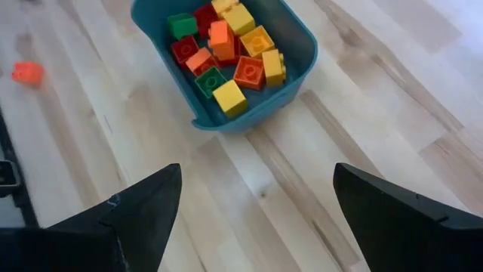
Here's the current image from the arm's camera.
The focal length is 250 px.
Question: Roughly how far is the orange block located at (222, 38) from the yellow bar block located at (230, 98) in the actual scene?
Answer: 2.7 inches.

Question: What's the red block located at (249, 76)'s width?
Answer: 1.4 inches.

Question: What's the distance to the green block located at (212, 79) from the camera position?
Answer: 12.2 inches.

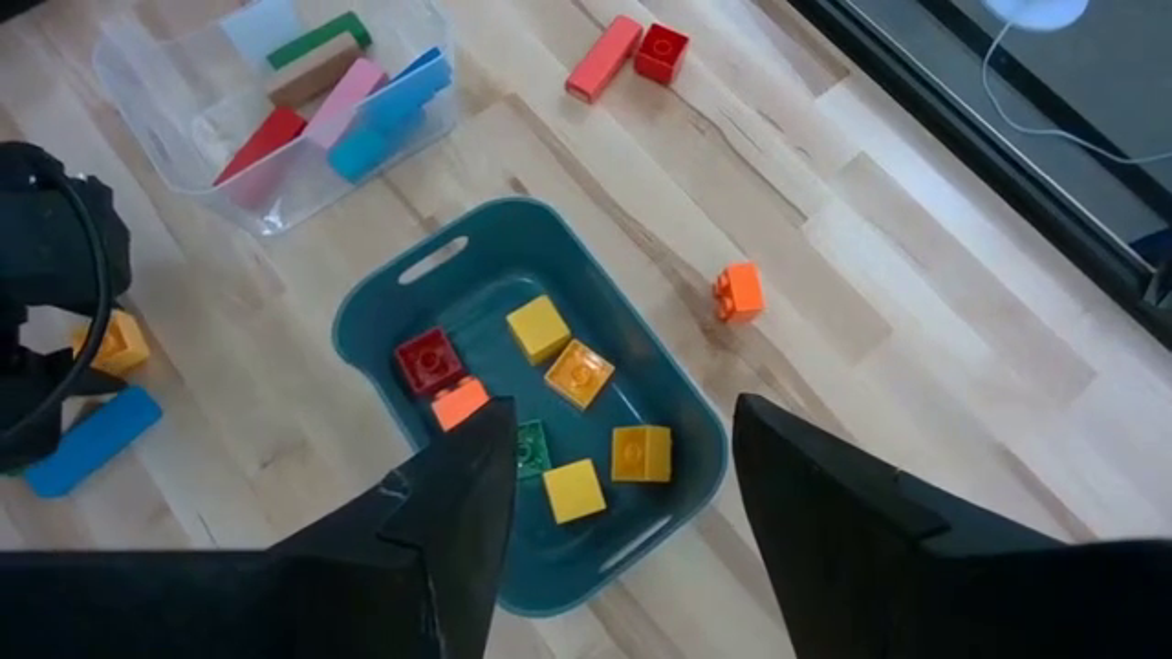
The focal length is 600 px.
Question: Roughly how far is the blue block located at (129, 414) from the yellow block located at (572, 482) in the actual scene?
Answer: 11.1 inches.

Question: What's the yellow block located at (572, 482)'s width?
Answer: 1.2 inches.

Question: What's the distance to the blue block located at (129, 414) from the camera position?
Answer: 14.6 inches.

